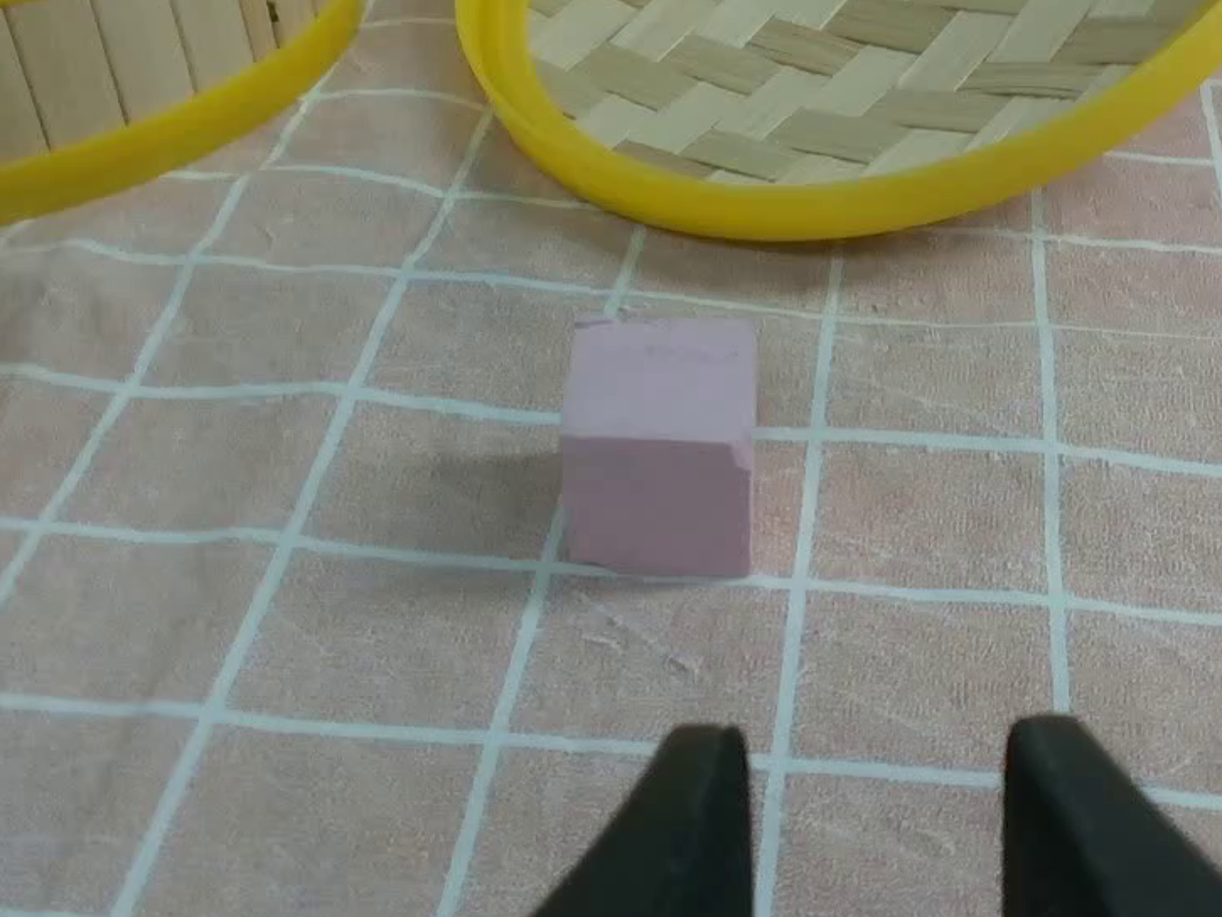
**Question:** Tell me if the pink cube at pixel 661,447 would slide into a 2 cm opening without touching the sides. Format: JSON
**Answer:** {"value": false}

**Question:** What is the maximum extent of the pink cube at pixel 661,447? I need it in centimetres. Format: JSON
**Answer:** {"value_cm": 4.8}

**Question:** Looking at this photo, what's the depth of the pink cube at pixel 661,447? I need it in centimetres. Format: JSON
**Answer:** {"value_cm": 26.4}

